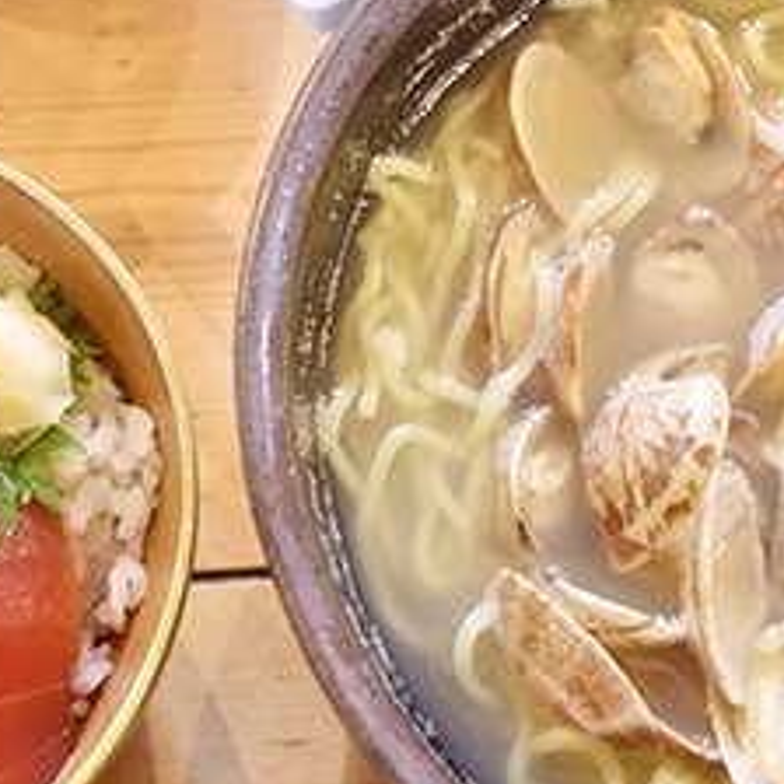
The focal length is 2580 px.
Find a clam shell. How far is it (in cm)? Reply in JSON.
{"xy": [729, 582], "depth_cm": 40.0}
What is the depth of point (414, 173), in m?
0.42
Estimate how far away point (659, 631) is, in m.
0.39
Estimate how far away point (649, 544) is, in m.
0.40
